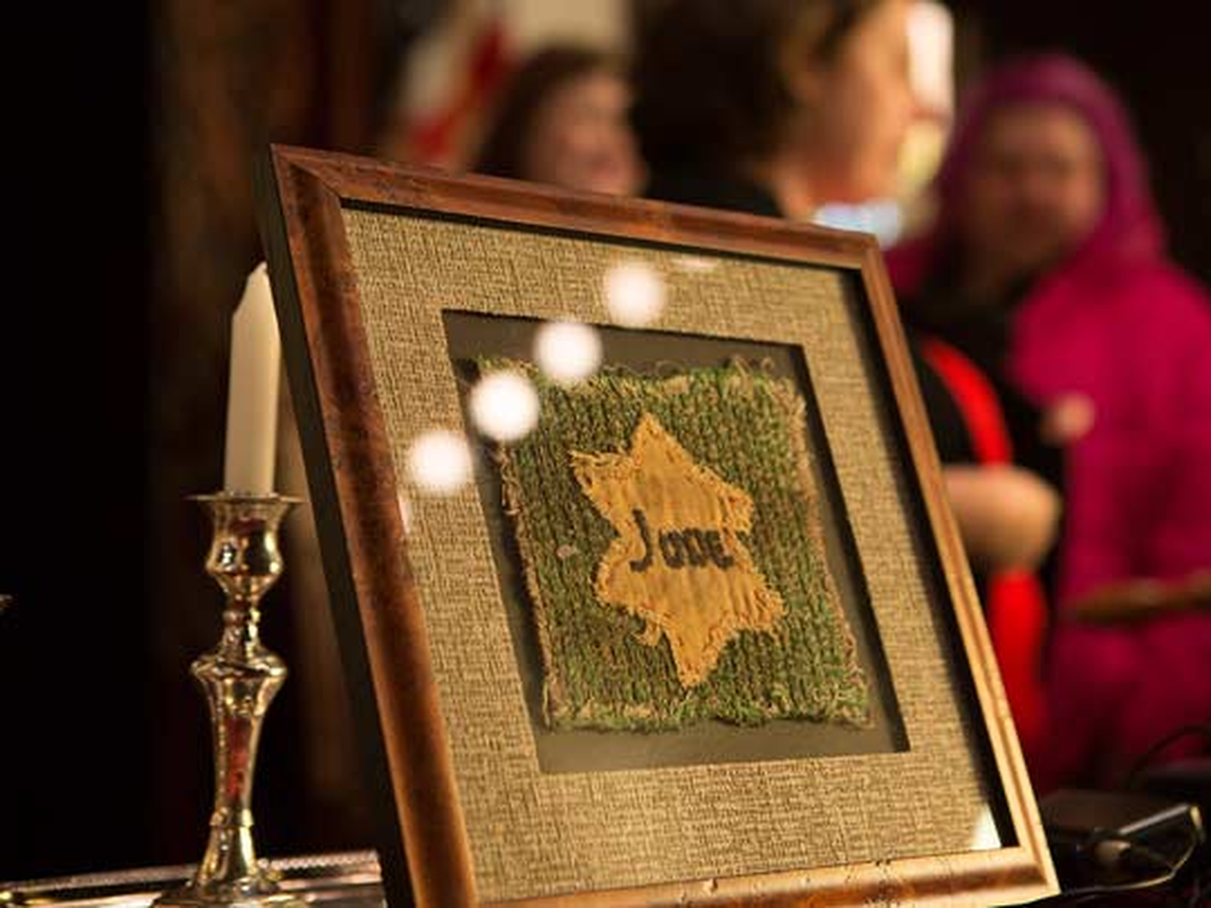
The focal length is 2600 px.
Prompt: What's the 3D distance the yellow star of david badge near [676, 550] to the white candle near [252, 391], in millimeters? Roughly is fine.
Response: 182 mm.

Prompt: What's the minimum gripper opening that fits around the yellow star of david badge near [676, 550], in millimeters? Roughly is fine.
Response: 90 mm.

Prompt: Tell me the width of the green knitted fabric patch in the real world. (in millimeters) Roughly is fine.
Response: 124 mm.

Prompt: Is the white candle more than 50 mm in width? Reply YES or NO.
Response: NO.

